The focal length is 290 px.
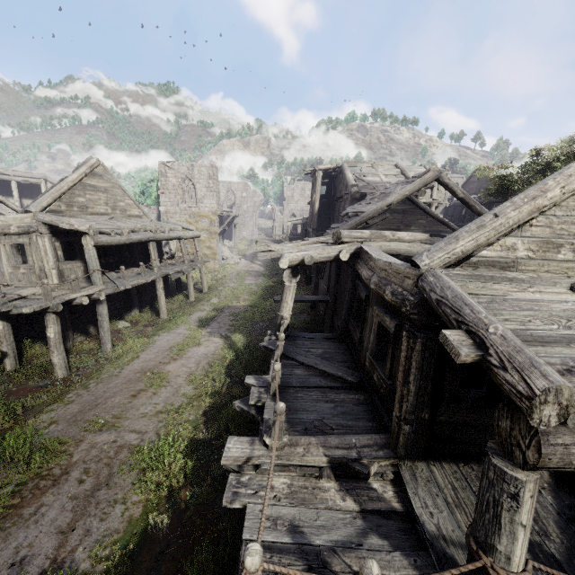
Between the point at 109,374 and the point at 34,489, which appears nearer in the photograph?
the point at 34,489

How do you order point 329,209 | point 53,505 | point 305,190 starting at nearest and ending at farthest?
point 53,505 < point 329,209 < point 305,190

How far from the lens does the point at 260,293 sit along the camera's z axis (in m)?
23.6

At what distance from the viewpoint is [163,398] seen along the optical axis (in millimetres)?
9258

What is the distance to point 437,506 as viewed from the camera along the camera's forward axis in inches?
159

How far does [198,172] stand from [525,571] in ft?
112

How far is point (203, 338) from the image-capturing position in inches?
561

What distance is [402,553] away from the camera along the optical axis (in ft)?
11.6

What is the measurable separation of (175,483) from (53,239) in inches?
476

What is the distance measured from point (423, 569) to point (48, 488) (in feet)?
23.7

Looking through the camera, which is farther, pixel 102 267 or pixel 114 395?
pixel 102 267

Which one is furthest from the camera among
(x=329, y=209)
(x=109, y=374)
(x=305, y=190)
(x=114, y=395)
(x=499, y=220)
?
(x=305, y=190)

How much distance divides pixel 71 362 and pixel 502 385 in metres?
14.3

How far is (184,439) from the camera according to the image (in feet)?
25.1

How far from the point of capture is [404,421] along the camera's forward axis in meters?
4.59

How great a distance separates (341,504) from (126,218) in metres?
18.9

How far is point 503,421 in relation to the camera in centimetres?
289

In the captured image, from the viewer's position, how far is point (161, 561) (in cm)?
497

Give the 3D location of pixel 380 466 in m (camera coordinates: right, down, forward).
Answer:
(1.53, 2.94, 4.72)

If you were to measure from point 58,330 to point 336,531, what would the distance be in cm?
1118

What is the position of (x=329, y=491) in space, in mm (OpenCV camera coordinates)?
(638, 3121, 4391)

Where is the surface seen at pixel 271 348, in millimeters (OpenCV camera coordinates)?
(-469, 1809, 8578)

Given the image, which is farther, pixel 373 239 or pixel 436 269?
pixel 373 239
